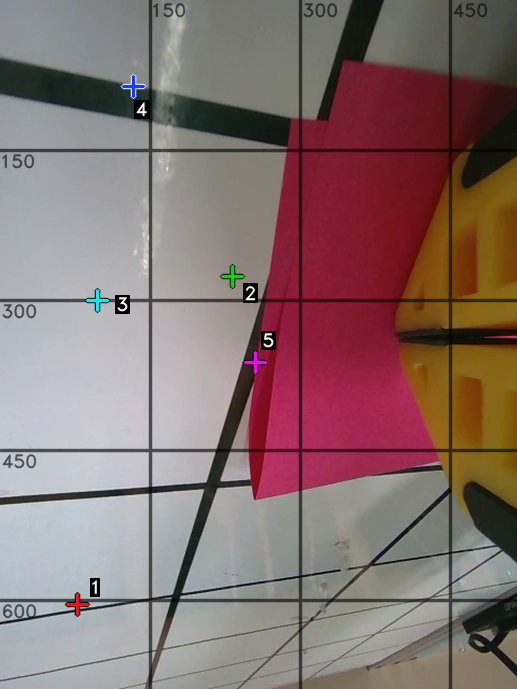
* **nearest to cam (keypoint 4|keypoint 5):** keypoint 4
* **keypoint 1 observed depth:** 17.4 centimetres
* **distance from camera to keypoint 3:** 7.3 centimetres
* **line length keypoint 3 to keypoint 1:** 16.0 centimetres
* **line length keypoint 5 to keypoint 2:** 2.4 centimetres
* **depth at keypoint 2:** 7.5 centimetres
